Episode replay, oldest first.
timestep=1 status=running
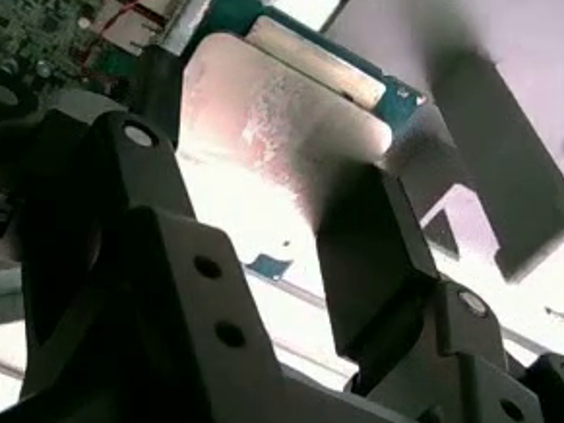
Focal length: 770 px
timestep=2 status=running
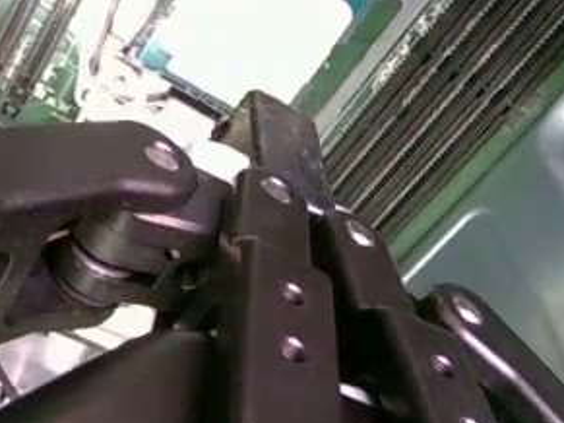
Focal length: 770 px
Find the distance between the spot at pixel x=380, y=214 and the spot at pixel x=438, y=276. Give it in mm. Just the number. 27
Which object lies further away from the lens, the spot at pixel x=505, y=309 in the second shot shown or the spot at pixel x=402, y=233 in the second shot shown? spot at pixel x=402, y=233 in the second shot shown
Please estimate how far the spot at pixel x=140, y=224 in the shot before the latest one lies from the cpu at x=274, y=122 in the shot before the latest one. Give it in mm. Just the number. 62
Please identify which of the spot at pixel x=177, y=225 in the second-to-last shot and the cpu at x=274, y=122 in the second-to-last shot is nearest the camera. spot at pixel x=177, y=225 in the second-to-last shot
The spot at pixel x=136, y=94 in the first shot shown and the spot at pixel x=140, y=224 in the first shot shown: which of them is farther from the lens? spot at pixel x=136, y=94 in the first shot shown
